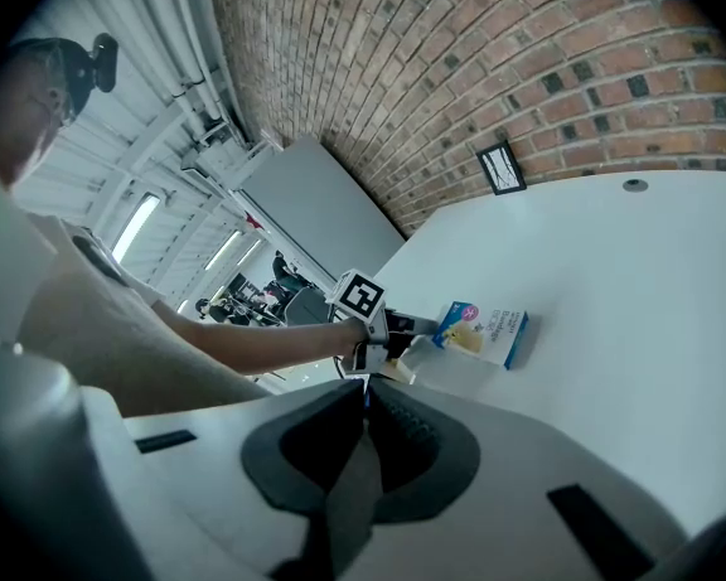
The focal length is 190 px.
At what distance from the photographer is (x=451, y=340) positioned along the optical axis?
28.8cm

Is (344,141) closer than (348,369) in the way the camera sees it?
No

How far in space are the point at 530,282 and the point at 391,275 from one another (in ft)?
1.536

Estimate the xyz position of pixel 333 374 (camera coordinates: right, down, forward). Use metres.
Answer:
(-0.313, 0.884, 1.897)

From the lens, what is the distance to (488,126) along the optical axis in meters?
0.370

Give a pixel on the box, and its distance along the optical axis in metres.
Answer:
(484, 332), 0.251 metres

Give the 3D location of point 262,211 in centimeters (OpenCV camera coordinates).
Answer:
(-52.8, -41.5, 89.8)

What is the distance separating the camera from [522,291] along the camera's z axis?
0.842 feet

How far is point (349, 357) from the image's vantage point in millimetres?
304

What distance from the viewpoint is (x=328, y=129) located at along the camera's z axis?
86.5 centimetres

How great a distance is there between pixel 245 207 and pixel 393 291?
0.893 m

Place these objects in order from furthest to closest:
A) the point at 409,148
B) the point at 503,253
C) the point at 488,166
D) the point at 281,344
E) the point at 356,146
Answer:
the point at 356,146 > the point at 409,148 > the point at 488,166 > the point at 503,253 > the point at 281,344

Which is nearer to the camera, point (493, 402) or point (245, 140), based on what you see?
point (493, 402)

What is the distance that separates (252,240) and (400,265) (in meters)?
4.896

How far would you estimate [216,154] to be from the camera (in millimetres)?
1578

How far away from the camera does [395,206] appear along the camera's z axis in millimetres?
1077

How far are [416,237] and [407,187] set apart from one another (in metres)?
0.304

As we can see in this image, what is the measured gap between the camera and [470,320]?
0.282m
